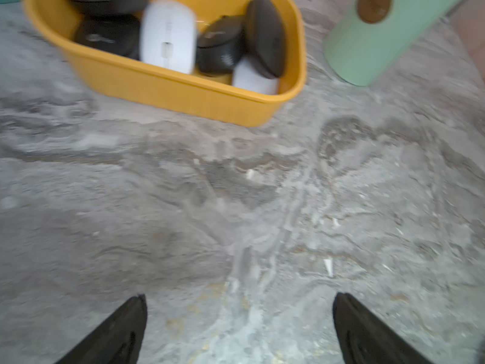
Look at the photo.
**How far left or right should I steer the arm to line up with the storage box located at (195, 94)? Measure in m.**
left: 0.042

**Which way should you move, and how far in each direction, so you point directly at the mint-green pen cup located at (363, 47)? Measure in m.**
right: 0.171, up: 0.121

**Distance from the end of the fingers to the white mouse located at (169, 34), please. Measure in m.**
0.217

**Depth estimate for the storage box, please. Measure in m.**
0.191

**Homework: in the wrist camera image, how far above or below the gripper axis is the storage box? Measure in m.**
up: 0.074

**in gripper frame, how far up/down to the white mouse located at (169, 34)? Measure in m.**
up: 0.120

